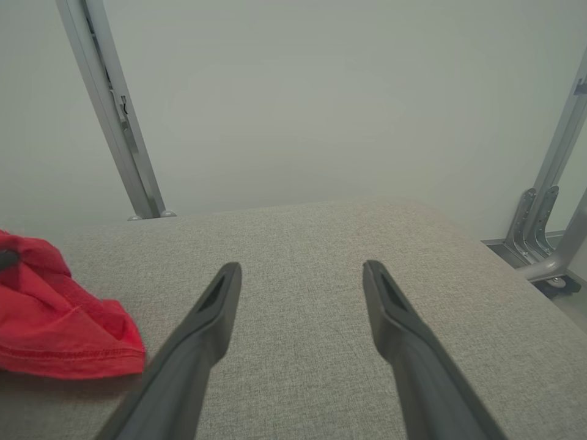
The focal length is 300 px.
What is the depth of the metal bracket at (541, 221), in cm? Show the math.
Actual size ≈ 17.2 cm
Opposite edges: (539, 254), (544, 194)
Size in the image = √((544 − 539)² + (254 − 194)²) = 60 px
Distance = focal length × actual size ÷ size in the image = 300 × 17.2 ÷ 60 = 86.0 cm
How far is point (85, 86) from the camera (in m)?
0.573
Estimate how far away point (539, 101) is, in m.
0.668
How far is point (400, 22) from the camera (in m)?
0.568
